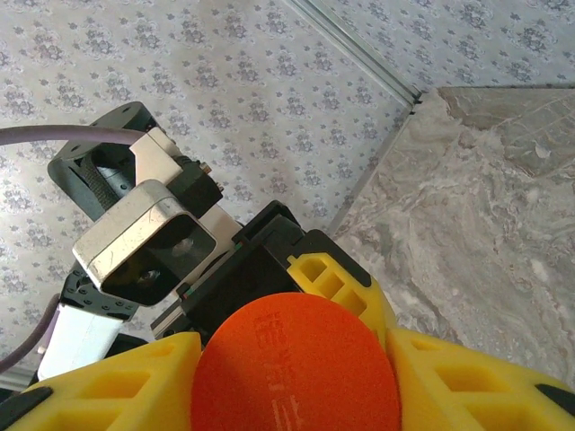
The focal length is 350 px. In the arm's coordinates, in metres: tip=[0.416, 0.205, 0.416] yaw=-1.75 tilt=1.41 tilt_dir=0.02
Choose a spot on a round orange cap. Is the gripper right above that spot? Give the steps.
Round orange cap: at (296, 368)
Spot straight below the gripper: (292, 348)
Offset right in the image: about 0.009 m
Offset up in the image: about -0.012 m
Image right, in the arm's axes = (cos(yaw), sin(yaw)) = (cos(-1.75), sin(-1.75)) = (-0.178, -0.984)
Image up, in the arm's axes = (-sin(yaw), cos(yaw)) = (0.984, -0.178)
Move = offset right * image right + offset up * image up = 0.009 * (-0.178, -0.984) + (-0.012) * (0.984, -0.178) = (-0.013, -0.007) m
New position = tip + move = (0.416, 0.205) + (-0.013, -0.007) = (0.403, 0.198) m
Length of the move = sqrt((-0.013)^2 + (-0.007)^2) = 0.015 m
Lined up (within 0.02 m)? 0.015 < 0.02, so yes
